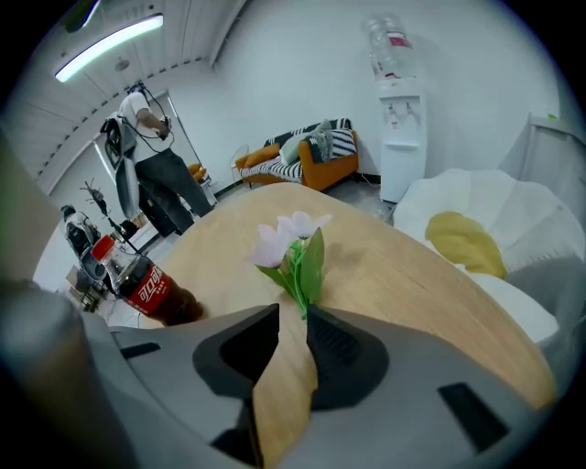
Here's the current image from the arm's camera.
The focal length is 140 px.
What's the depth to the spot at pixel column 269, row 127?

176.7 cm

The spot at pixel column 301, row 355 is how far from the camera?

10.6 cm

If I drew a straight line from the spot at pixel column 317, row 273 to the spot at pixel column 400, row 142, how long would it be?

99.1 cm

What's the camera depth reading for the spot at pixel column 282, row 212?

32.1 cm

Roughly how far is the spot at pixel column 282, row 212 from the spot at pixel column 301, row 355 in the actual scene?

27.7 cm

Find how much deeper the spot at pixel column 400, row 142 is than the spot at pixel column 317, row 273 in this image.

45.4 cm

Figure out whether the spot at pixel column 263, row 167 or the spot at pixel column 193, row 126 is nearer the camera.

the spot at pixel column 263, row 167

